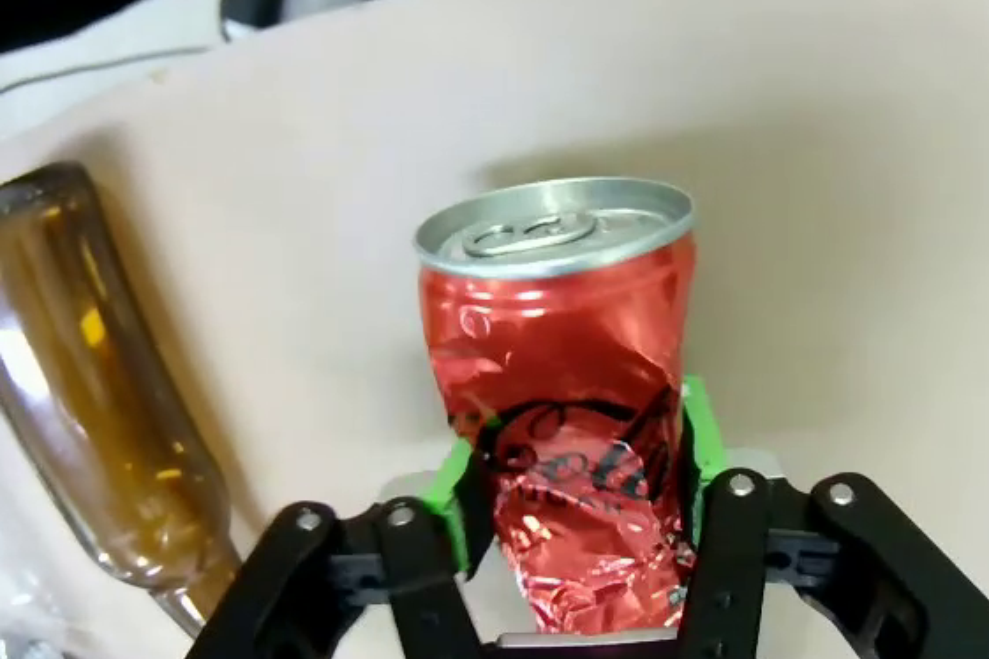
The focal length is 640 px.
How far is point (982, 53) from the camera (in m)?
0.12
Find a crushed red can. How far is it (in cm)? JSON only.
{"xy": [554, 282], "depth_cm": 11.3}
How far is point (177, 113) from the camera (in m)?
0.16
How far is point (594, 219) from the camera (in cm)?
12.4
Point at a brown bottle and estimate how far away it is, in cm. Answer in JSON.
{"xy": [92, 406], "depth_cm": 16.0}
